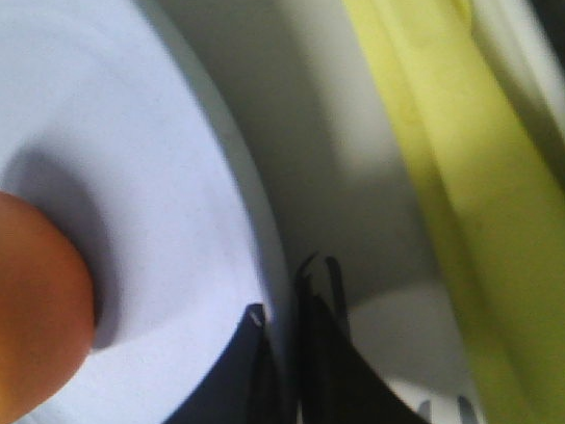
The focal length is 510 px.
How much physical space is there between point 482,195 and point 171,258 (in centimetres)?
8.5

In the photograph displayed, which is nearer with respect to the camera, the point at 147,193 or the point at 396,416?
the point at 396,416

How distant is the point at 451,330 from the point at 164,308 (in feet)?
0.258

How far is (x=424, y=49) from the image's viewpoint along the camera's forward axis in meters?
0.091

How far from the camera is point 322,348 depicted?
0.296 ft

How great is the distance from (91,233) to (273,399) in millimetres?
103

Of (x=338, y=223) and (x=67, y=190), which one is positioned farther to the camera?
(x=67, y=190)

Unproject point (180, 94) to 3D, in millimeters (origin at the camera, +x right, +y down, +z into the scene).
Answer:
(-24, -27, 118)

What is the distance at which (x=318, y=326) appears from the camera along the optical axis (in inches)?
3.89

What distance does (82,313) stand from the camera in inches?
6.15

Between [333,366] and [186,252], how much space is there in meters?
0.064

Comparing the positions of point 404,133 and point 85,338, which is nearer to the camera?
point 404,133

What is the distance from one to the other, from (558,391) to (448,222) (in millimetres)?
33

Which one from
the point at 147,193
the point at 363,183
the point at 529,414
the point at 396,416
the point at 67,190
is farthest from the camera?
the point at 67,190

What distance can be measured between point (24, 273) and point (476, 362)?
116 mm

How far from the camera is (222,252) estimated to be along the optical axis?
0.422 feet

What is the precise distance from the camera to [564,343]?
84 millimetres

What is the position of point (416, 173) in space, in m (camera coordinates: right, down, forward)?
(0.026, -0.008, 0.100)

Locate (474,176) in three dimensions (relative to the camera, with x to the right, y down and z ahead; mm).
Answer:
(33, -6, 89)

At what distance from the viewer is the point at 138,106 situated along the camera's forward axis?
133 millimetres

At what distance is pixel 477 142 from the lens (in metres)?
0.088

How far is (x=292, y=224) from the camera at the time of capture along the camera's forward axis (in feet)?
0.441

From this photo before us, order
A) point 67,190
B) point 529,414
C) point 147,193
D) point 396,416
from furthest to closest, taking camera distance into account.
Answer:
point 67,190 → point 147,193 → point 529,414 → point 396,416
